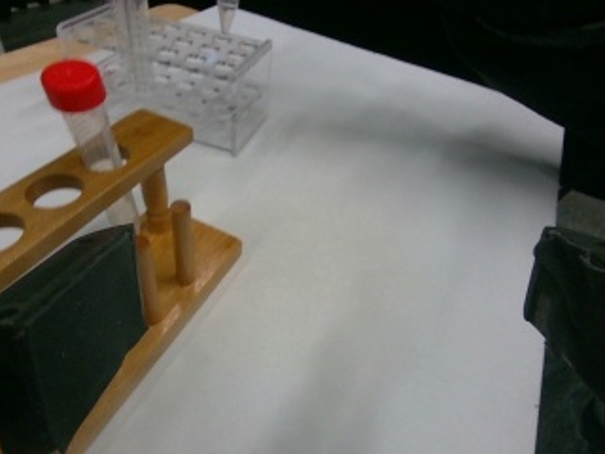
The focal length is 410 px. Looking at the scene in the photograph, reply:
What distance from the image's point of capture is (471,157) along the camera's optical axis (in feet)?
1.304

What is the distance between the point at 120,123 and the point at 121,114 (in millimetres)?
170

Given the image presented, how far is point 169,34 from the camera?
1.125 feet

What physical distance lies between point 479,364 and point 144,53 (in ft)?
1.051

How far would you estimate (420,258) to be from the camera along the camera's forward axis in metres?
0.293

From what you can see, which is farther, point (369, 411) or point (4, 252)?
point (369, 411)

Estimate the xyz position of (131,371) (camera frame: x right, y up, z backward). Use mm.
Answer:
(-81, -69, -192)

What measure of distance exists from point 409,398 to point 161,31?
1.115 feet

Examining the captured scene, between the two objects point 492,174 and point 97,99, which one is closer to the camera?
point 97,99

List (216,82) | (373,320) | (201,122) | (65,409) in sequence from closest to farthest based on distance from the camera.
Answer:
(65,409)
(373,320)
(216,82)
(201,122)

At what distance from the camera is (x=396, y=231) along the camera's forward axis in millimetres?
309

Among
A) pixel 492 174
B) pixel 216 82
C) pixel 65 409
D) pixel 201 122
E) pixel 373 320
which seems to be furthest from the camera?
pixel 492 174

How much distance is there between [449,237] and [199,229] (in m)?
0.184

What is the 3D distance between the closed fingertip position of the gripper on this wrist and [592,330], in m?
0.060

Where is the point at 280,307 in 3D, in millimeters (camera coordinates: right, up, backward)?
(-13, -49, -248)

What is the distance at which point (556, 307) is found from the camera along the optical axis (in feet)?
0.262

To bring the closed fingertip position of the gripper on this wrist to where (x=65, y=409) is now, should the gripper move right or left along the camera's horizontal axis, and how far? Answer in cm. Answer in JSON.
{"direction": "left", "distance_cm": 4.6}

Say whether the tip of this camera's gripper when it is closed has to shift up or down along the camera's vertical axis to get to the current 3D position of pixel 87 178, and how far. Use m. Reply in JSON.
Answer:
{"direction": "up", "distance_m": 0.028}

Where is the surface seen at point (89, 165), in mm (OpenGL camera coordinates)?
(-95, 27, -180)

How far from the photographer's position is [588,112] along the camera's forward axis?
332 mm

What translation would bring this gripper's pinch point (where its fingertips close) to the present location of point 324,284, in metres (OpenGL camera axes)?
(0.006, -0.030, -0.151)

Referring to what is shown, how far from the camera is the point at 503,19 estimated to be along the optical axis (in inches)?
11.84

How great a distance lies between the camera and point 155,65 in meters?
0.313

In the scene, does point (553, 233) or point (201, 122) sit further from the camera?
point (201, 122)

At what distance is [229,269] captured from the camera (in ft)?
0.859

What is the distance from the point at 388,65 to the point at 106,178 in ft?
1.472

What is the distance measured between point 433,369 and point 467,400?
0.073 feet
